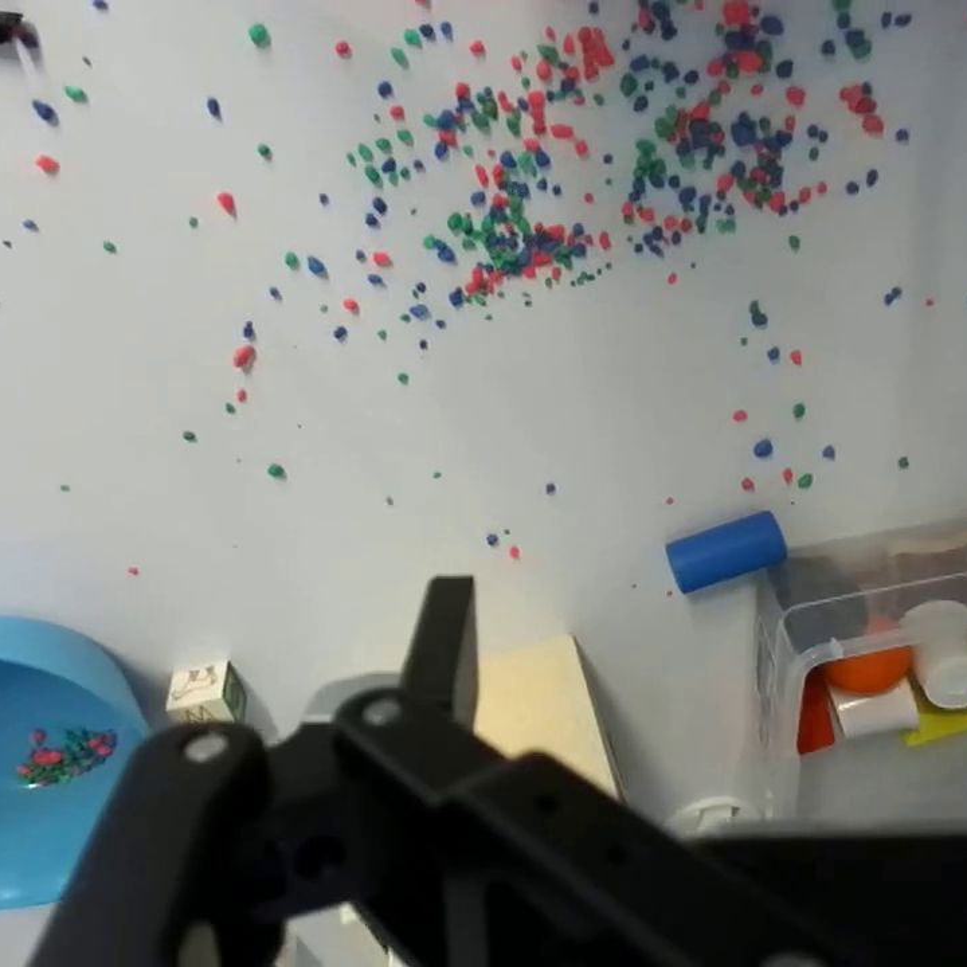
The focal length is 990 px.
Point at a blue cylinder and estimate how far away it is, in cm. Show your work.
Location: (727, 552)
Edges: (672, 570), (781, 533)
Apparent size = sqrt((781 - 672)^2 + (570 - 533)^2) = 115 px
Physical size ≈ 6.4 cm
Depth = focal length * physical size / apparent size = 990 * 6.4 / 115 = 55.1 cm
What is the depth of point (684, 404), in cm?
51.2
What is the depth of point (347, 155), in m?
0.418
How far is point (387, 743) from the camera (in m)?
0.109
